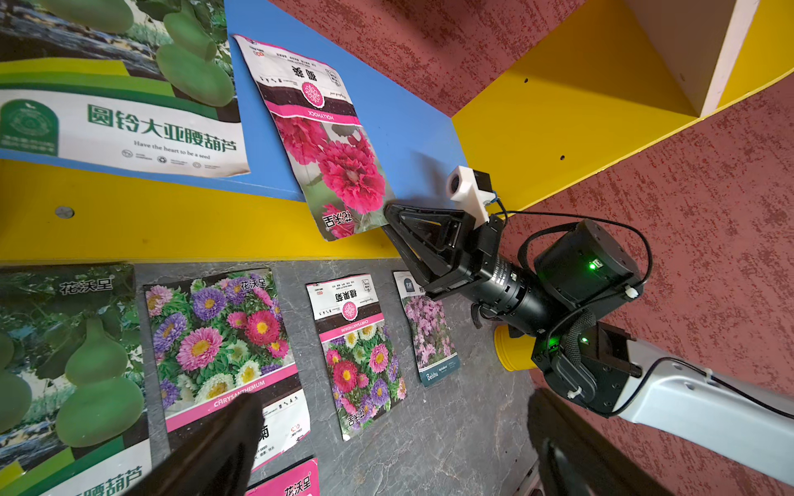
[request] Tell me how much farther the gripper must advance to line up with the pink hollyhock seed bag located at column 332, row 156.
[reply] 19.1 cm
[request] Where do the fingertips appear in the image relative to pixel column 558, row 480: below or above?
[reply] Above
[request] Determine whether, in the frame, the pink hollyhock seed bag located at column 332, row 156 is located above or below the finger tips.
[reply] Above
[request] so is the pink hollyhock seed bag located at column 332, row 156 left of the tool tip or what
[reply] Yes
